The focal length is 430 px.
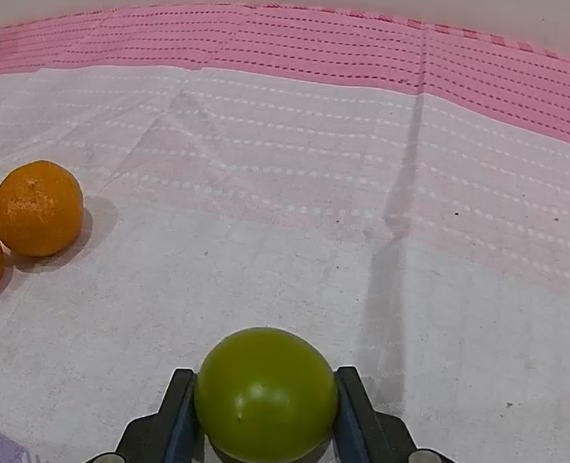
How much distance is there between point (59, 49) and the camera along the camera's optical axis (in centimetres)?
34.0

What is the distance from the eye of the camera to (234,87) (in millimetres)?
256

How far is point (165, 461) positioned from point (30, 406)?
75 millimetres

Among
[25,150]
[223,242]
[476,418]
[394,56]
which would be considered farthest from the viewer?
[394,56]

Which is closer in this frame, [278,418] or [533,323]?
[278,418]

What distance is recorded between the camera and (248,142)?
0.214 meters

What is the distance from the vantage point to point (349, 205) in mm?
180

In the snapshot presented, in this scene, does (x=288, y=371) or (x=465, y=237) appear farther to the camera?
(x=465, y=237)

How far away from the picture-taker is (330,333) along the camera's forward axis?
138mm

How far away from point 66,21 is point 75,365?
1.400 feet

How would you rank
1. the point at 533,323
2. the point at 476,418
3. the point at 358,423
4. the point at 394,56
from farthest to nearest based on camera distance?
the point at 394,56
the point at 533,323
the point at 476,418
the point at 358,423

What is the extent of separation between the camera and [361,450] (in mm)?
79

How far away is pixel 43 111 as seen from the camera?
0.254 m

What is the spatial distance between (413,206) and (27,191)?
0.156 meters

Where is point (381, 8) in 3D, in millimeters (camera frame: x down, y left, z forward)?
(-202, -88, 350)

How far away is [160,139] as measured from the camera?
21.7 cm

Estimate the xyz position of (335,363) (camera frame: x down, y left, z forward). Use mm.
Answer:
(41, -16, 130)

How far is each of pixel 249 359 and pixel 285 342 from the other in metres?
0.011

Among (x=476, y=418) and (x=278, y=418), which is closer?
(x=278, y=418)

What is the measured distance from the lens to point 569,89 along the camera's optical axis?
27.3 cm

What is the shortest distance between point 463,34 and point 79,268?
13.57 inches

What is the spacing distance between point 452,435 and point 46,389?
0.424 ft

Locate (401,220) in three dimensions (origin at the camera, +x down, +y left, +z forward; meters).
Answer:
(-0.005, -0.047, 0.173)
